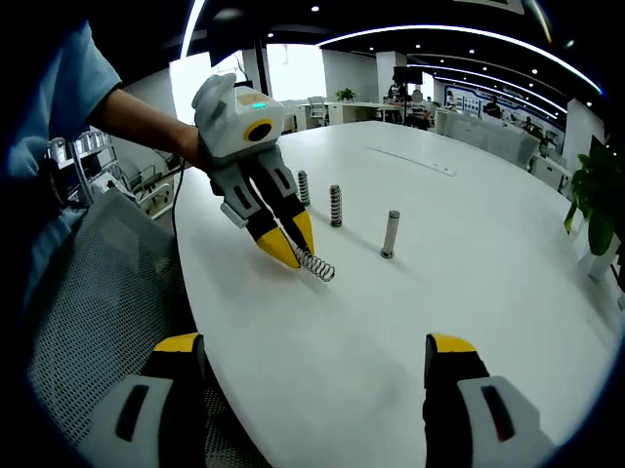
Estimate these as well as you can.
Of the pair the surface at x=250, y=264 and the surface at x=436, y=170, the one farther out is the surface at x=436, y=170.
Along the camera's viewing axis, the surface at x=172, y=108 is 2.689 meters out.
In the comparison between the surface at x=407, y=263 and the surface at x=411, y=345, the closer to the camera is the surface at x=411, y=345.
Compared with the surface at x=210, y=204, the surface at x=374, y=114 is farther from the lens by 3.192 meters.
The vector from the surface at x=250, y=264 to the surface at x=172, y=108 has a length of 4.561 meters.
